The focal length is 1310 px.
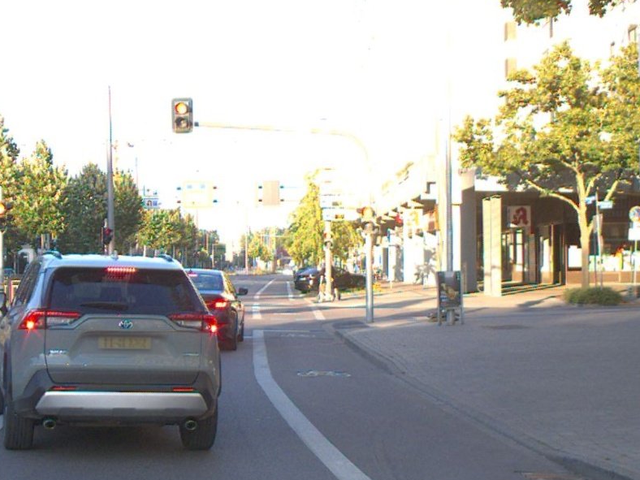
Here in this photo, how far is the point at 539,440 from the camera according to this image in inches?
497

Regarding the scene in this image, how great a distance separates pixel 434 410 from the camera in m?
15.4

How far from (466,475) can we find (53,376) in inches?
134

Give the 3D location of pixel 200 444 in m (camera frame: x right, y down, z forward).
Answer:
(-1.03, 1.68, 11.21)

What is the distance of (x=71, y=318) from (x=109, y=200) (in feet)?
202

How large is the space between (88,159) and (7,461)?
6248cm

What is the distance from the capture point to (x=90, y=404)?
33.7ft

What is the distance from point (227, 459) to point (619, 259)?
197 ft

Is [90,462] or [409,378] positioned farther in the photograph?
[409,378]

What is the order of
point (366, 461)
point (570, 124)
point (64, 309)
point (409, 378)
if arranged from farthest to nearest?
point (570, 124) → point (409, 378) → point (366, 461) → point (64, 309)

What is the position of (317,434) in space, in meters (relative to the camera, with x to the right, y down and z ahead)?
(-0.02, 1.83, 13.05)

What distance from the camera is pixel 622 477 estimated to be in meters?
10.2

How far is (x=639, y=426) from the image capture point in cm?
1310

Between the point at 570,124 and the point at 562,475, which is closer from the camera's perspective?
the point at 562,475

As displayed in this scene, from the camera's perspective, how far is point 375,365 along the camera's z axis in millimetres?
21952

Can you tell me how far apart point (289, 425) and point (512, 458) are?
9.36 ft

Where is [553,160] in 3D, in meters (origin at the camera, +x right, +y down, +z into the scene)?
(9.05, -2.96, 52.53)

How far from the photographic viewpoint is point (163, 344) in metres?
10.5

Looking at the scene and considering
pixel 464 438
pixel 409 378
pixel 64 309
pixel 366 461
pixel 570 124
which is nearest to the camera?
pixel 64 309

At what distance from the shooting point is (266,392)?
16.9 meters

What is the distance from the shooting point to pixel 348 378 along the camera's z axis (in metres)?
19.4

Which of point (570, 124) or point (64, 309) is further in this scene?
point (570, 124)

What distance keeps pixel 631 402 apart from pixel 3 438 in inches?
281
